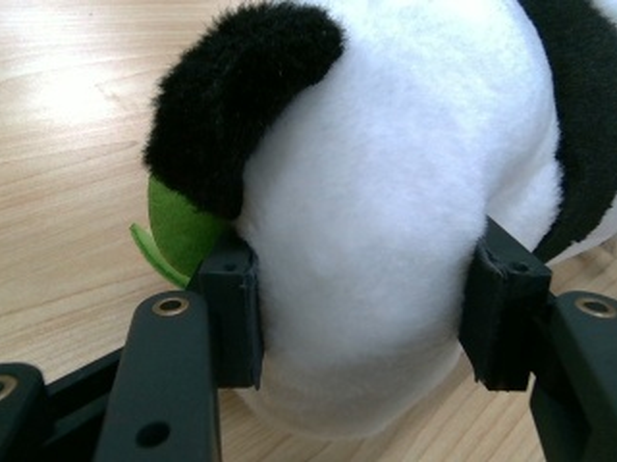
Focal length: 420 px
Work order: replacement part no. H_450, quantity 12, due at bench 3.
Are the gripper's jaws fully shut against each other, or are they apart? They are apart, with the white part of the toy between them.
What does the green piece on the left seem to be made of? It seems to be made of felt or a similar fabric.
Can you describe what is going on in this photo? A black-and-white plush toy, which looks like a panda, is held between the two dark jaws of a gripper. A piece of green fabric sticks out beside the toy's black furry part on the left. Underneath is a light surface with a wood-grain pattern.
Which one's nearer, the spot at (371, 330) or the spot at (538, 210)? The spot at (371, 330).
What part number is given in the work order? The part number given is H_450.
